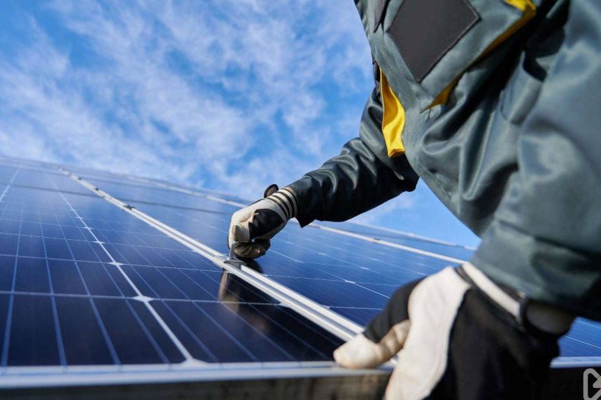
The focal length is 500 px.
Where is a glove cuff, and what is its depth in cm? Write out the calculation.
Location: (520, 305)
Edges: (459, 268), (566, 330)
Apparent size = sqrt((566 - 459)^2 + (330 - 268)^2) = 124 px
True size ≈ 9.9 cm
Depth = focal length * true size / apparent size = 500 * 9.9 / 124 = 39.9 cm
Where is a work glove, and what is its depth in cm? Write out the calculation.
Location: (460, 341)
Edges: (334, 352), (566, 330)
Apparent size = sqrt((566 - 334)^2 + (352 - 330)^2) = 233 px
True size ≈ 19.1 cm
Depth = focal length * true size / apparent size = 500 * 19.1 / 233 = 41.0 cm
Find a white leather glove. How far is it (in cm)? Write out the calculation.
Location: (261, 222)
Edges: (234, 253), (292, 190)
Apparent size = sqrt((292 - 234)^2 + (253 - 190)^2) = 86 px
True size ≈ 14.2 cm
Depth = focal length * true size / apparent size = 500 * 14.2 / 86 = 82.6 cm
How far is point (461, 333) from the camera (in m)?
0.407
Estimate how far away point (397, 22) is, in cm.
59.3
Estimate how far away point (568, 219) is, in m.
0.378
